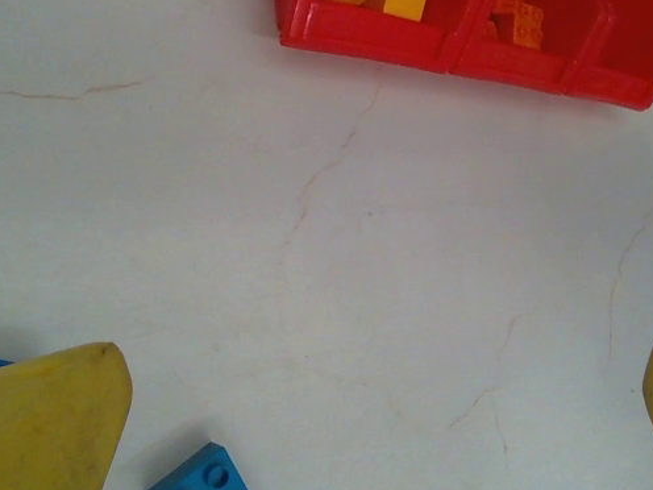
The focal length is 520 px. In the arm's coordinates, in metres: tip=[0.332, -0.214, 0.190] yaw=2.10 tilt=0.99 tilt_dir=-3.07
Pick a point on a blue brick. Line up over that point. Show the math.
Blue brick: pixel (208, 472)
Spot straight below the gripper: (167, 385)
Gap right in the image ≈ 0.016 m
Gap up in the image ≈ -0.032 m
Image right, in the arm's axes = (cos(yaw), sin(yaw)) = (cos(2.10), sin(2.10)) = (-0.505, 0.863)
Image up, in the arm's axes = (-sin(yaw), cos(yaw)) = (-0.863, -0.505)
Move = gap right * image right + gap up * image up = 0.016 * (-0.505, 0.863) + (-0.032) * (-0.863, -0.505) = (0.020, 0.030) m
New position = tip + move = (0.332, -0.214) + (0.020, 0.030) = (0.352, -0.184) m
Distance to move = sqrt(0.020^2 + 0.030^2) = 0.036 m
Lined up already (within 0.02 m)? 0.036 >= 0.02, so no
